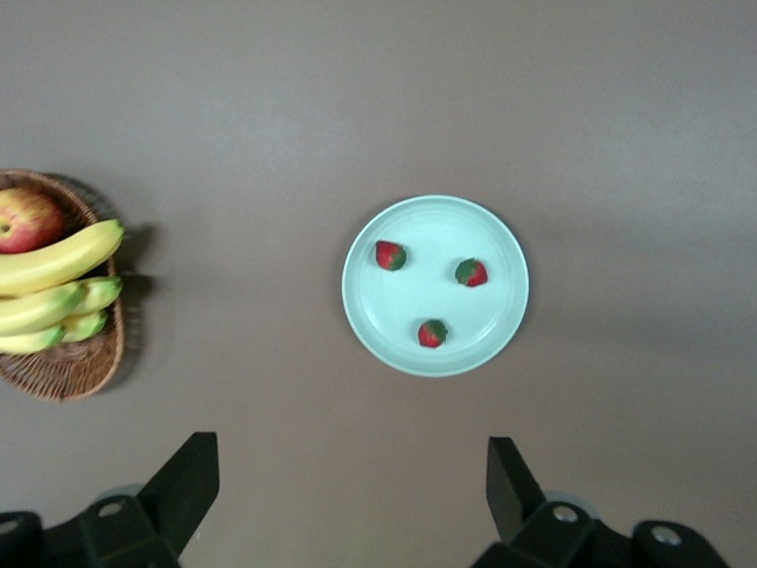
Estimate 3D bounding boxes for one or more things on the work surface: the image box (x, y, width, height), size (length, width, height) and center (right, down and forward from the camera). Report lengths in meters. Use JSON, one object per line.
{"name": "turquoise plate", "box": [342, 195, 187, 182], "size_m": [0.196, 0.195, 0.019], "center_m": [0.061, 0.004, 0.509]}

